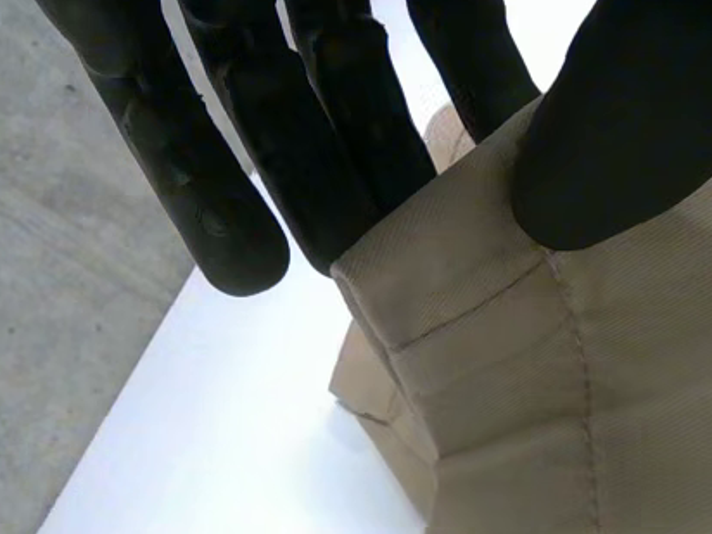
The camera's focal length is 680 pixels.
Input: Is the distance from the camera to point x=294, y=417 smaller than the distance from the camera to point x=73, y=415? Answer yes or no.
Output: Yes.
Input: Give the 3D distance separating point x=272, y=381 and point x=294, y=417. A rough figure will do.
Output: About 41 mm.
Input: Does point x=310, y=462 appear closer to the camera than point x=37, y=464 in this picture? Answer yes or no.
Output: Yes.
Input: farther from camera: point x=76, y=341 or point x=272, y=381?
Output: Point x=76, y=341.
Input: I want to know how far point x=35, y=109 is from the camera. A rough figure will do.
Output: About 529 mm.
